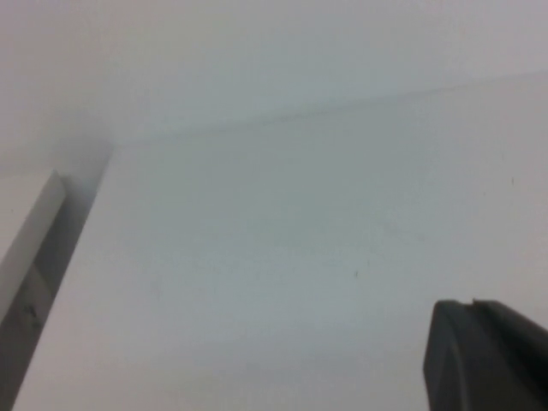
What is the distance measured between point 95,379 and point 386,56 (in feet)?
1.19

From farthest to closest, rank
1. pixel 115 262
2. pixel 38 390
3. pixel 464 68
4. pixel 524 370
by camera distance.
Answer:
pixel 464 68 > pixel 115 262 > pixel 38 390 > pixel 524 370

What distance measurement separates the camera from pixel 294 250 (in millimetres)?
370

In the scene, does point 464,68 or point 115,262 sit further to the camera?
point 464,68

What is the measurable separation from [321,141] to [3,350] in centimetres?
34.4

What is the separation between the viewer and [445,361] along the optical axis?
0.10m

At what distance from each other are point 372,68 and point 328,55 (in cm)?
4.3

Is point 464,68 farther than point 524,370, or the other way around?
point 464,68

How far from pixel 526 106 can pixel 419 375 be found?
29.1 cm

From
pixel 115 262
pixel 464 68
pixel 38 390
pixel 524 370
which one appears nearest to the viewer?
pixel 524 370

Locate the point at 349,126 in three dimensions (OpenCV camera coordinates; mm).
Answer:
(69, -79, 489)

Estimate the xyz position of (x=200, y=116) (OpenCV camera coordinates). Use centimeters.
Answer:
(-7.4, -9.3, 51.1)

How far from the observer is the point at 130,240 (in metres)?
0.42

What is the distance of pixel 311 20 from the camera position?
46.3 cm

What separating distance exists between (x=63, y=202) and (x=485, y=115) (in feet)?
1.41

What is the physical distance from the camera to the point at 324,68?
48.7cm

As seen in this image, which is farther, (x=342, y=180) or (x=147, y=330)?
(x=342, y=180)

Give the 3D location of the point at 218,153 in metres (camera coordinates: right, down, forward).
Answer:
(-0.055, -0.054, 0.497)

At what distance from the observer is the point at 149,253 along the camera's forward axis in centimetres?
39.8

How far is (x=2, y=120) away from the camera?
0.51m

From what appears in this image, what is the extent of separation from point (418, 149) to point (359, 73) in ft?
0.33

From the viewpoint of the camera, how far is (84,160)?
53.7 cm

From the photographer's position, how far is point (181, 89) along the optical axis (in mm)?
496
